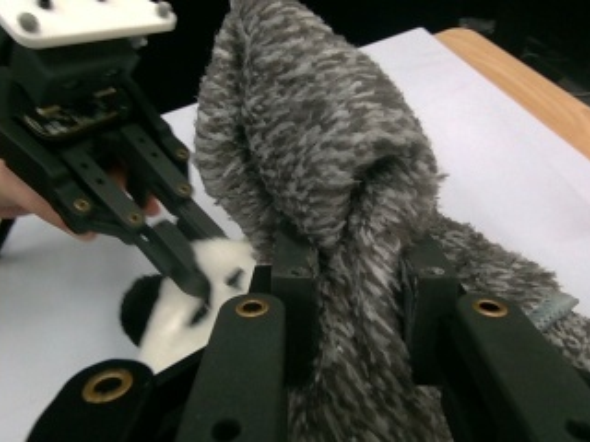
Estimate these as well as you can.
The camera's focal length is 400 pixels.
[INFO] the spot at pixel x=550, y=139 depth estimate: 13.6 inches
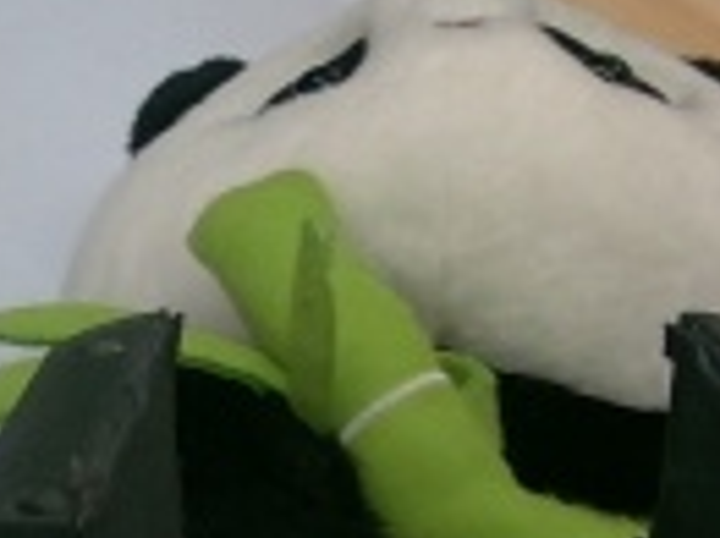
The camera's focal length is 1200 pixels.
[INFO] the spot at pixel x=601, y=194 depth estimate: 6.7 inches
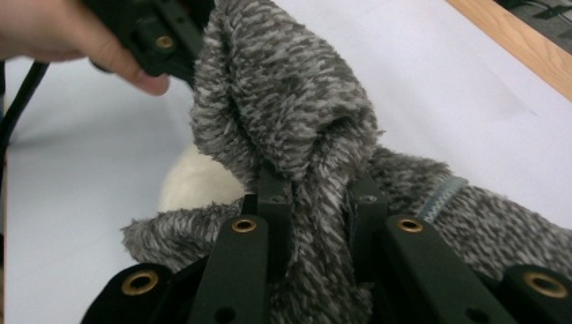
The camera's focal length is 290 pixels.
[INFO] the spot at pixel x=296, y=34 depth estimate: 3.3 inches
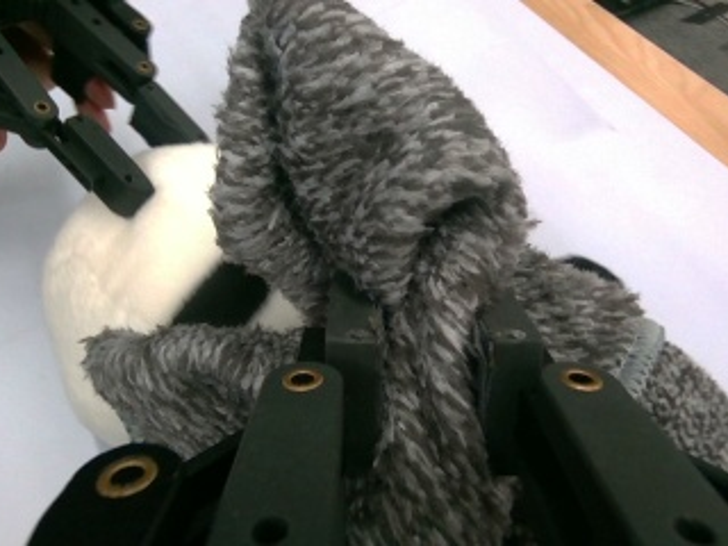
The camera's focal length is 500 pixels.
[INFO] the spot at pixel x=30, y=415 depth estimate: 10.2 inches
